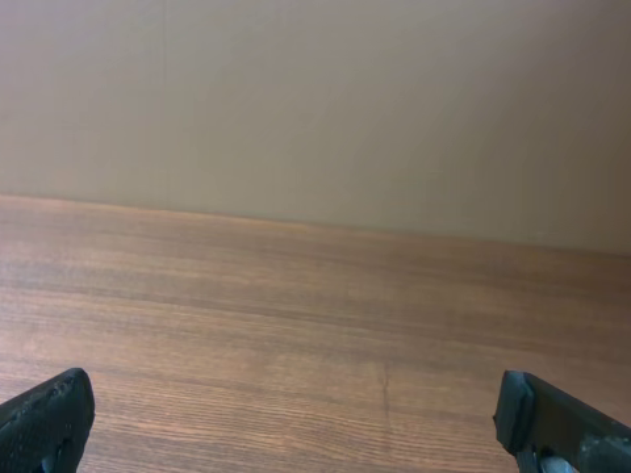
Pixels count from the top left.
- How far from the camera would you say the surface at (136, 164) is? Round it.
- Its depth is about 24 in.
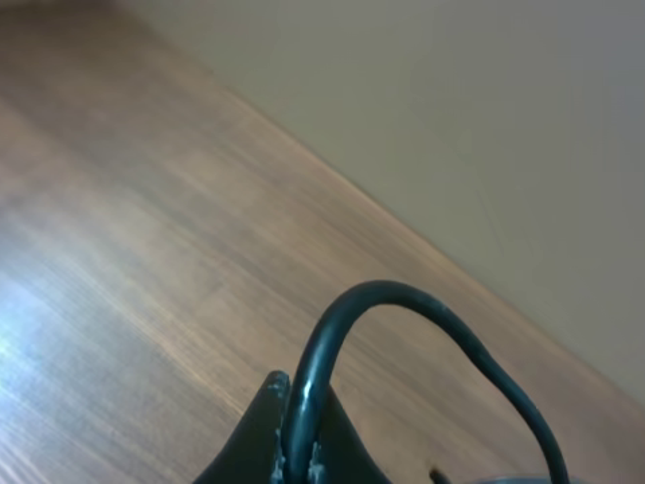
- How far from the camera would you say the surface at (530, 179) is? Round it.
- Its depth is about 21 in.
